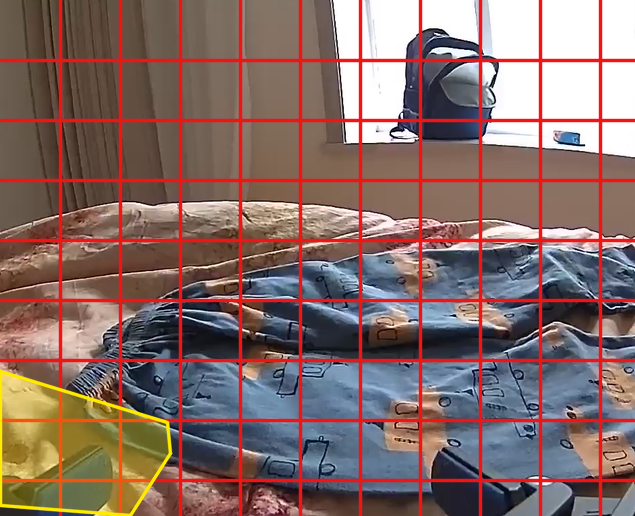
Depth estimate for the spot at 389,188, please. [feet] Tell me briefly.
6.0 feet.
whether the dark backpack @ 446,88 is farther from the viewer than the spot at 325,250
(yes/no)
yes
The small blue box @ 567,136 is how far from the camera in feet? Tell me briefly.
I'd say 6.0 feet.
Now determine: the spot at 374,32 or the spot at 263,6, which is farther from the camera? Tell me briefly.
I'd go with the spot at 374,32.
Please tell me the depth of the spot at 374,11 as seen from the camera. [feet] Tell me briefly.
The camera is 7.6 feet from the spot at 374,11.
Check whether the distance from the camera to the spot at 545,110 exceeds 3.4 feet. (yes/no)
yes
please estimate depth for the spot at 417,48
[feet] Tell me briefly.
Close to 6.0 feet.
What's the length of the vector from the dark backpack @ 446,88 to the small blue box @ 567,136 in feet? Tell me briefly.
Close to 1.8 feet.
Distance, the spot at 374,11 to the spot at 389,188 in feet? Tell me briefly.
I'd say 3.6 feet.
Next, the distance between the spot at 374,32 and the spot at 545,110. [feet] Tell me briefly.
Around 3.0 feet.
